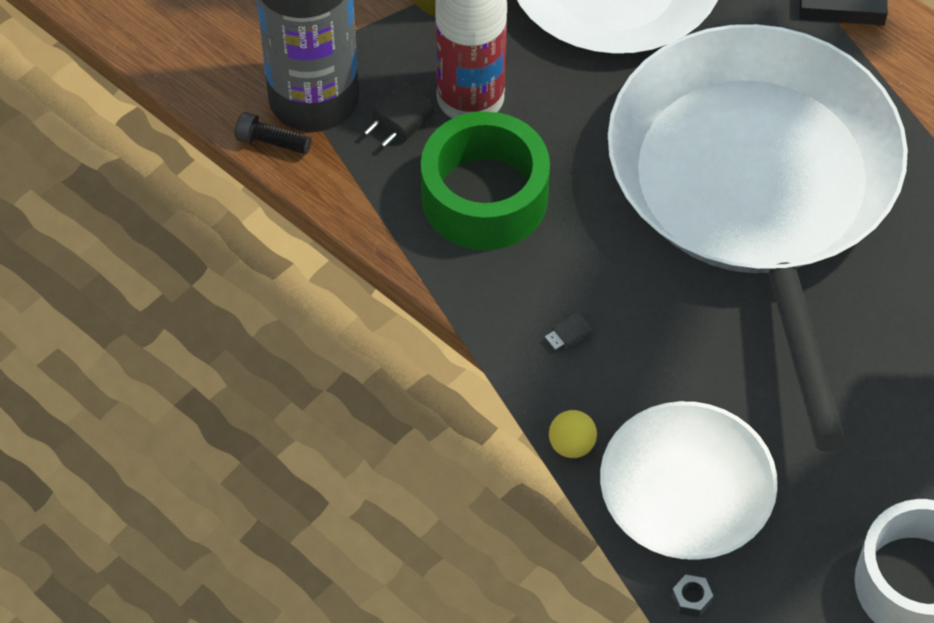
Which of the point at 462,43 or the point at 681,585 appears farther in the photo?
the point at 462,43

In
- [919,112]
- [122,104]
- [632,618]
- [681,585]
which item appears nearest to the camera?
[681,585]

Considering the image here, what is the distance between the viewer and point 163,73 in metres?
1.945

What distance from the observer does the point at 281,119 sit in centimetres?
191.5

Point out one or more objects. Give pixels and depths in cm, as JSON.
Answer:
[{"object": "bowl", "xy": [688, 480], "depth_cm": 174.2}]

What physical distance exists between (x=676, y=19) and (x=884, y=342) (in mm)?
346

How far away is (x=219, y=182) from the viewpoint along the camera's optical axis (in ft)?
9.315

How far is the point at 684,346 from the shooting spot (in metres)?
1.808

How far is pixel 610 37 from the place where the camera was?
1954 millimetres

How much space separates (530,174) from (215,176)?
1.044 meters

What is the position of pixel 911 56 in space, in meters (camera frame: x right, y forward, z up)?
(0.377, 1.957, 0.216)

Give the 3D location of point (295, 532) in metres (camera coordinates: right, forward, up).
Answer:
(-0.192, 2.592, -0.249)

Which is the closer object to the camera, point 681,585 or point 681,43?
point 681,585

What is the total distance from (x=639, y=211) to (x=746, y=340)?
13.1 centimetres

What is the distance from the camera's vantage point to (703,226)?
73.27 inches

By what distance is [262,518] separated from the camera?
2601mm

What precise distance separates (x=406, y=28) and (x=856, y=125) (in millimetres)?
389

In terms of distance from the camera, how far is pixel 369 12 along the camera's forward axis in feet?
6.495
